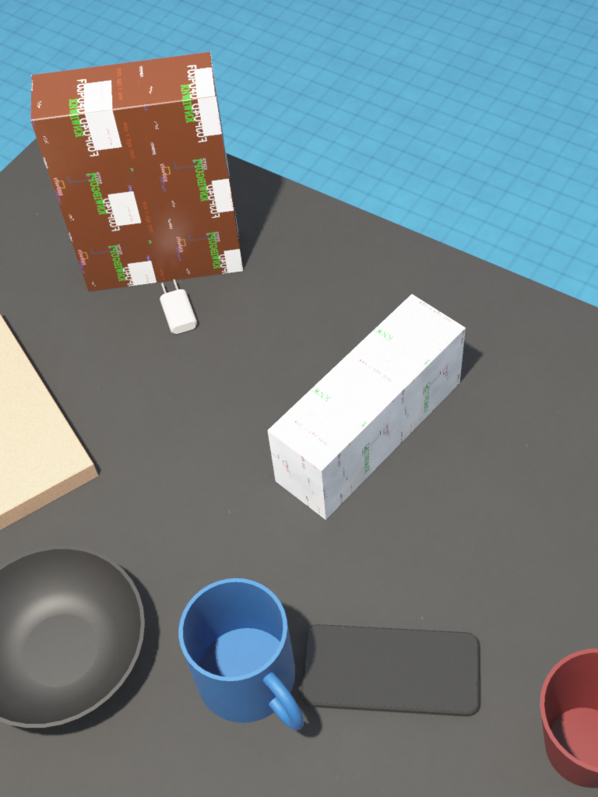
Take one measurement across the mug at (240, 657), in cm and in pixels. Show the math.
Physical size: about 7.9 cm
Edges: (189, 667), (291, 649)
Size in the image = sqrt((291 - 189)^2 + (667 - 649)^2) = 104 px
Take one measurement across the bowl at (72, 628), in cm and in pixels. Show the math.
Physical size: about 14.5 cm
Edges: (72, 546), (72, 720)
Size in the image = 720 - 546 = 174 px
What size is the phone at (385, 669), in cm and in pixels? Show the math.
Physical size: about 14.0 cm
Edges: (303, 664), (478, 675)
Size in the image = sqrt((478 - 303)^2 + (675 - 664)^2) = 175 px
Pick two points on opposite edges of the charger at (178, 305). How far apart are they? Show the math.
Physical size: about 2.7 cm
Edges: (163, 311), (189, 301)
Size in the image = sqrt((189 - 163)^2 + (311 - 301)^2) = 28 px
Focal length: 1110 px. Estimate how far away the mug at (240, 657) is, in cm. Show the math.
Depth = focal length * physical size / size in the image = 1110 * 7.9 / 104 = 84.3 cm
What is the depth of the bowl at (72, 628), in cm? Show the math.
Depth = focal length * physical size / size in the image = 1110 * 14.5 / 174 = 92.5 cm
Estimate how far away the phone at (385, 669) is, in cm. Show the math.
Depth = focal length * physical size / size in the image = 1110 * 14.0 / 175 = 88.8 cm
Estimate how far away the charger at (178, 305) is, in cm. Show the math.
Depth = focal length * physical size / size in the image = 1110 * 2.7 / 28 = 107.0 cm
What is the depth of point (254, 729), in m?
0.88
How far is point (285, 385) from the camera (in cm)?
106.4
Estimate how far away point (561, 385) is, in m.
1.04
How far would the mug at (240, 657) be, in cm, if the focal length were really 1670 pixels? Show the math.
Depth = focal length * physical size / size in the image = 1670 * 7.9 / 104 = 126.9 cm
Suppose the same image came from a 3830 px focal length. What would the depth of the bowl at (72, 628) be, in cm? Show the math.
Depth = focal length * physical size / size in the image = 3830 * 14.5 / 174 = 319.2 cm
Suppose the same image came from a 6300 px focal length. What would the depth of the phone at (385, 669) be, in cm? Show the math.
Depth = focal length * physical size / size in the image = 6300 * 14.0 / 175 = 504.0 cm
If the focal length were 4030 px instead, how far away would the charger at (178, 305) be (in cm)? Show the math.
Depth = focal length * physical size / size in the image = 4030 * 2.7 / 28 = 388.6 cm
